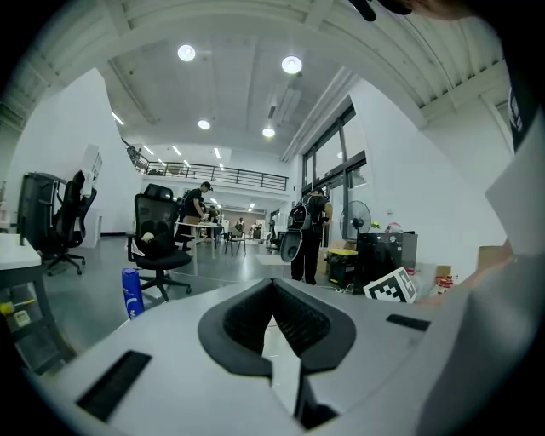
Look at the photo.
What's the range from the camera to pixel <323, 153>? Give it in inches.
174.9
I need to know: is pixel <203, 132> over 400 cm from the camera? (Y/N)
Y
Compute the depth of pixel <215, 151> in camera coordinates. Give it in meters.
6.347
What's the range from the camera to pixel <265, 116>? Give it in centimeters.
487.9
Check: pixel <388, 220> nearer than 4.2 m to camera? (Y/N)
Y
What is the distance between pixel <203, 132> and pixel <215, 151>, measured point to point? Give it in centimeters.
119.1
